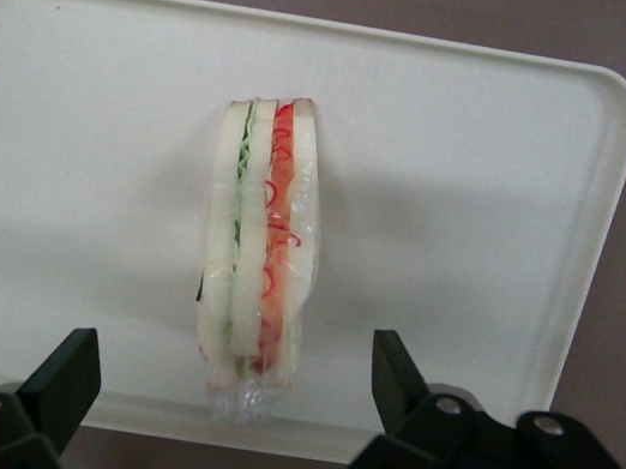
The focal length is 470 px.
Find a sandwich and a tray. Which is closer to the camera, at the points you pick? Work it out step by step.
Sandwich: at (257, 253), depth ~ 20.4 cm
Tray: at (463, 193), depth ~ 27.1 cm
Comparison: 20.4 < 27.1
Answer: sandwich
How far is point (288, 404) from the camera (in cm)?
30.3
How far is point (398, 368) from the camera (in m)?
0.121
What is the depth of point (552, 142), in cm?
26.4
